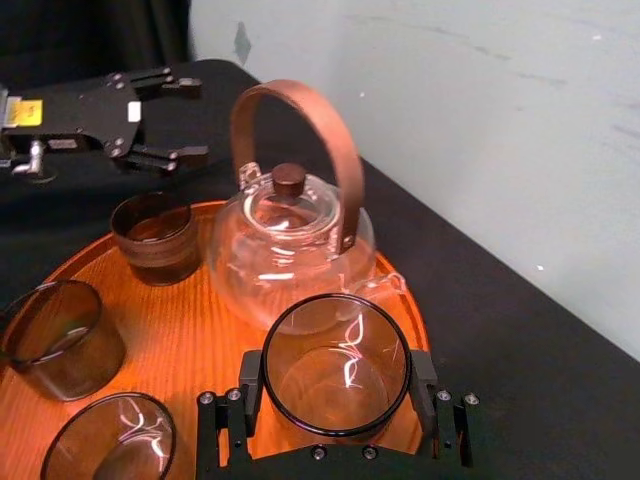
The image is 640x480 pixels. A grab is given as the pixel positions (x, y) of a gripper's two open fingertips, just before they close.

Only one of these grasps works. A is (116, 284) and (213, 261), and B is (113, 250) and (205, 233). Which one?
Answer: B

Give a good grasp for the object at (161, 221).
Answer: [[107, 253], [207, 226]]

